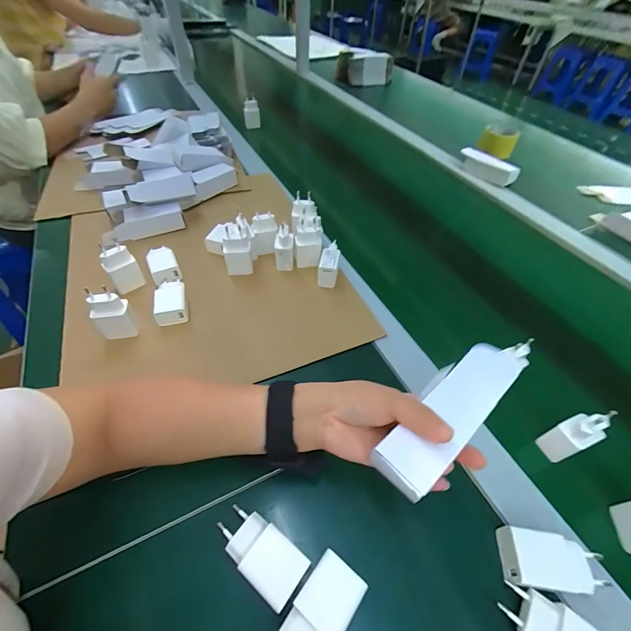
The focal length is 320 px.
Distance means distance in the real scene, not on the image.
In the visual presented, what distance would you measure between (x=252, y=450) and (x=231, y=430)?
26 millimetres

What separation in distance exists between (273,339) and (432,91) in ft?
3.873

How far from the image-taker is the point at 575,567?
0.851ft

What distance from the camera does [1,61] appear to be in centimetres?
70.1

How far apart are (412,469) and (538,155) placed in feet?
2.871

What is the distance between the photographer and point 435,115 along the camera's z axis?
1264mm

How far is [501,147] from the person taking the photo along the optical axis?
0.813 m

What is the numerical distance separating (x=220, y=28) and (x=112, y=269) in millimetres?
2147

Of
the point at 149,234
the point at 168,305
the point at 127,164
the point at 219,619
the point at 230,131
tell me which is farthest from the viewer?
the point at 230,131

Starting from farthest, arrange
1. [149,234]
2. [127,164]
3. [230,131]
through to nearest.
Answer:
[230,131] > [127,164] > [149,234]

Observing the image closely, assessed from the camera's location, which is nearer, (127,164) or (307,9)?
(127,164)

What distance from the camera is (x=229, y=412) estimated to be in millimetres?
276

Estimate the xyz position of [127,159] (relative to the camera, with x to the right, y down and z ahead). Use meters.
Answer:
(-0.352, -0.293, 0.598)

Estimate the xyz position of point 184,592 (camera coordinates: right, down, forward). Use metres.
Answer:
(-0.106, 0.223, 0.257)

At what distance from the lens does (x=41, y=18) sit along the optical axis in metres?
1.234

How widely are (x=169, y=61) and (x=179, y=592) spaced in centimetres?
154.6

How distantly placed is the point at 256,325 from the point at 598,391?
708 millimetres

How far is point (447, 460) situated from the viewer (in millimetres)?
220

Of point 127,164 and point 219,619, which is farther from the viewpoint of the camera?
point 127,164

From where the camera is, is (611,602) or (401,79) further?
(401,79)

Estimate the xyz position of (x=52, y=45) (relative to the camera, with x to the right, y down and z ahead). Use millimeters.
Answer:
(-1086, -1114, 1321)

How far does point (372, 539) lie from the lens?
0.328m

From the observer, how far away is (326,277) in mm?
468
